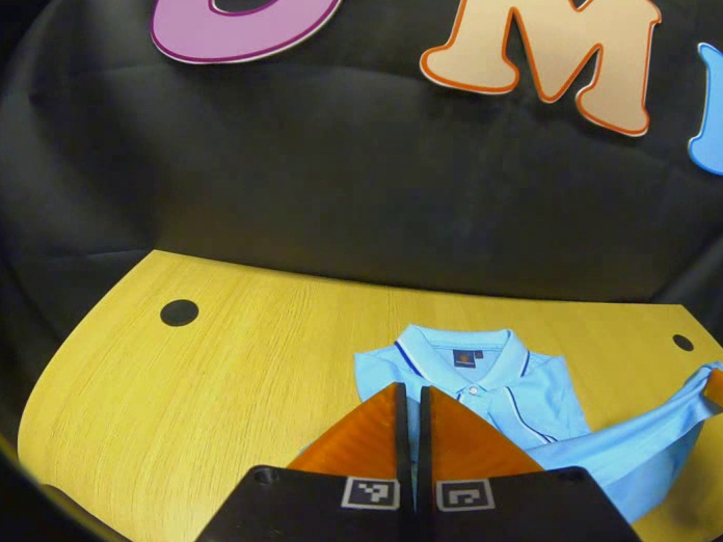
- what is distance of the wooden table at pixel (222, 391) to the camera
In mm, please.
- Roughly 303 millimetres.
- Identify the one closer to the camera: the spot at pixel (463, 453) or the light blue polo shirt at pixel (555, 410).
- The spot at pixel (463, 453).
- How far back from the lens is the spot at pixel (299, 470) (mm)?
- Roughly 73 millimetres.
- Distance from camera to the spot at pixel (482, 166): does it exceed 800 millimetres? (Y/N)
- N.
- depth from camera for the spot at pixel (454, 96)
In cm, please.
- Roughly 30.5 centimetres.
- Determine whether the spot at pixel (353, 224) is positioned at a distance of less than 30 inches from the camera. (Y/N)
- Y.
